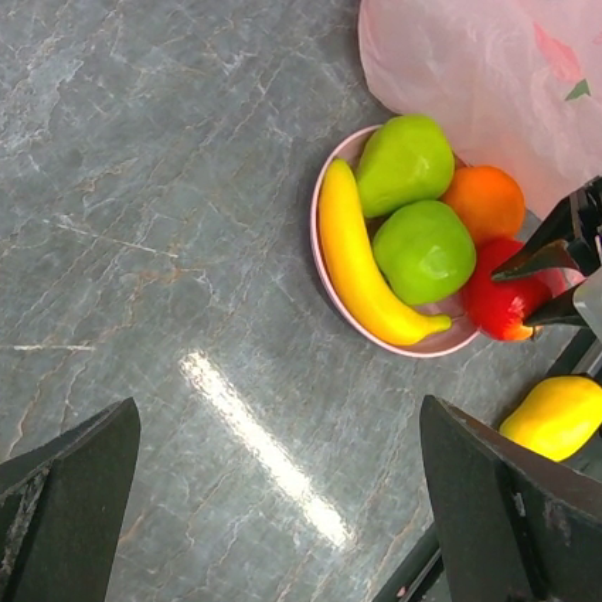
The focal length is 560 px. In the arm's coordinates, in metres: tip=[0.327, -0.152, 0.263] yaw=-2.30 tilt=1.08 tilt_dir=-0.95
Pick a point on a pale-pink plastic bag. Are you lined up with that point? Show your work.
Pale-pink plastic bag: pixel (561, 92)
Where the gripper would land if lowered vertically: (140, 424)
Offset right in the image ≈ 0.278 m
Offset up in the image ≈ 0.243 m
Image right, in the arm's axes = (cos(yaw), sin(yaw)) = (cos(-2.30), sin(-2.30)) = (-0.666, -0.746)
Image up, in the arm's axes = (-sin(yaw), cos(yaw)) = (0.746, -0.666)
Move = offset right × image right + offset up × image up = 0.278 × (-0.666, -0.746) + 0.243 × (0.746, -0.666) = (-0.004, -0.369) m
New position = tip + move = (0.327, -0.152) + (-0.004, -0.369) = (0.323, -0.521) m
Length of the move = √((-0.004)² + (-0.369)²) = 0.369 m
Lined up (within 0.02 m)? 0.369 ≥ 0.02, so no
